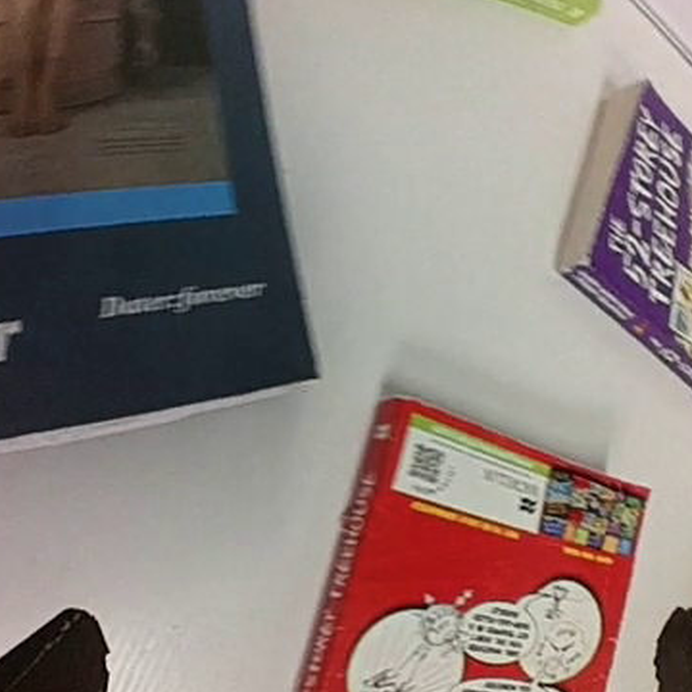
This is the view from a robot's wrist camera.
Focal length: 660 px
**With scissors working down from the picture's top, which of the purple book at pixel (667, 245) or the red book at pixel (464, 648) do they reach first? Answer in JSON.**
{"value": "the purple book"}

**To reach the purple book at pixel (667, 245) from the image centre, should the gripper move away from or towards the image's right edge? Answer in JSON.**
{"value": "towards"}

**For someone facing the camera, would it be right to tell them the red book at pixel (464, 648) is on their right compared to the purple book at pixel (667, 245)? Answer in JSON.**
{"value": "yes"}

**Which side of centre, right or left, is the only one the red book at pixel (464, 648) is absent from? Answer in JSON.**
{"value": "left"}

